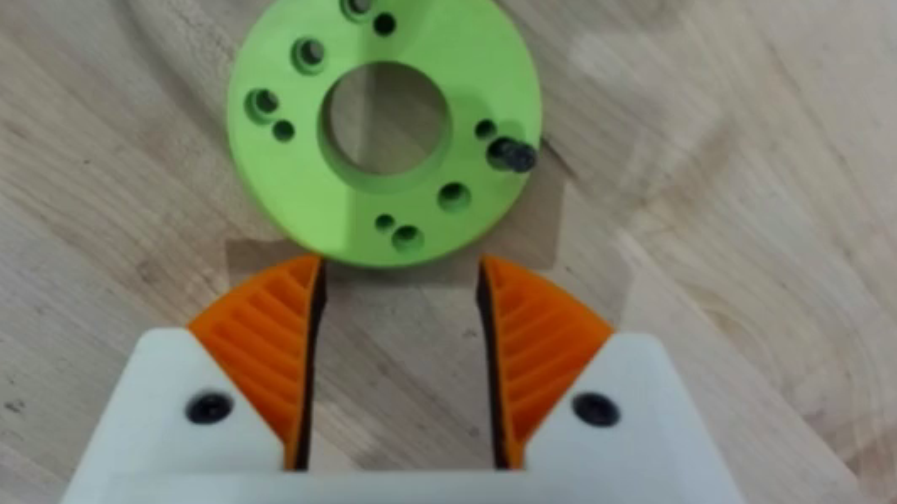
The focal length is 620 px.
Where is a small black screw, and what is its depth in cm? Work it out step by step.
Pixel: (515, 155)
Endpoints: (489, 148), (535, 164)
Apparent span = sqrt((535 - 489)**2 + (164 - 148)**2) = 49 px
Physical span ~ 1.4 cm
Distance = focal length * physical span / apparent span = 620 * 1.4 / 49 = 17.7 cm
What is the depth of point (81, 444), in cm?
24.5
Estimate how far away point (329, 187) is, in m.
0.179
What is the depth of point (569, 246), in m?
0.209
